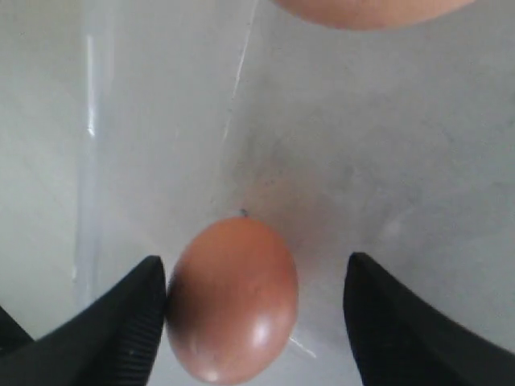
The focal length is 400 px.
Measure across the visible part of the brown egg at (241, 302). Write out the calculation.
Physical size ≈ 3.8 cm
Edge pixels: (170, 293), (296, 309)
Apparent size = √((296 - 170)² + (309 - 293)²) = 127 px
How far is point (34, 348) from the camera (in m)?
0.072
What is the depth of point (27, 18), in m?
0.168
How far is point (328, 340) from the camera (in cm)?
15.9
